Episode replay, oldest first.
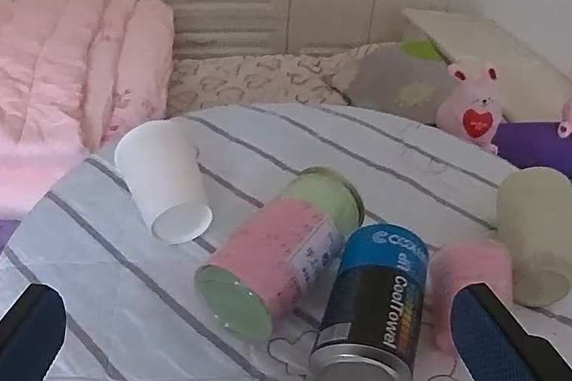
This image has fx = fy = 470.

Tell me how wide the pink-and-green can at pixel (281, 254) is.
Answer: 2.4 inches or so.
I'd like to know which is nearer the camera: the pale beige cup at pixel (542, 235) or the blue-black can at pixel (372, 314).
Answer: the blue-black can
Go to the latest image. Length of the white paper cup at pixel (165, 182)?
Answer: Looks like 4.1 inches.
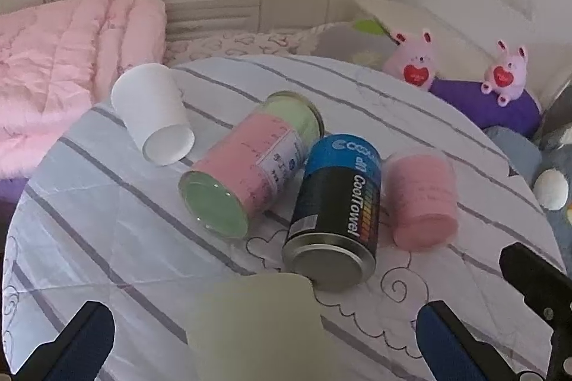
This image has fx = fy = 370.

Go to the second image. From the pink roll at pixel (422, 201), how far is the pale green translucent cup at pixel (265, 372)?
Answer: roughly 6.9 inches
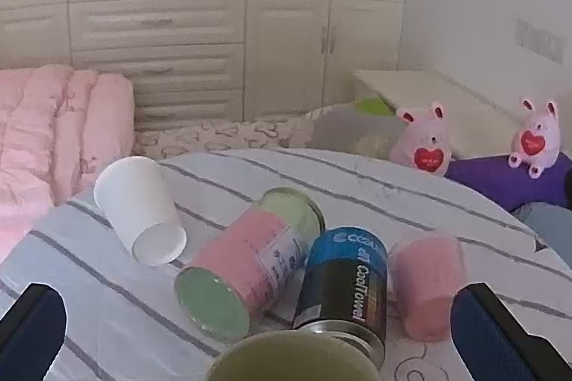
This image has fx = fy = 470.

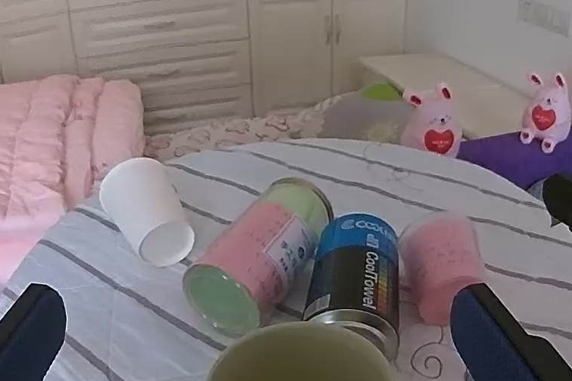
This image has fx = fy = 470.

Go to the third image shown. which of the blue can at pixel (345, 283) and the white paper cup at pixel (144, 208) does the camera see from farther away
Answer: I think the white paper cup.
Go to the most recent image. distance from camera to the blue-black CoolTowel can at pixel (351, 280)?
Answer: The depth is 11.2 inches.
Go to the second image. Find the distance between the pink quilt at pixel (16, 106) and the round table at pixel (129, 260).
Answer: That's roughly 26.8 inches.
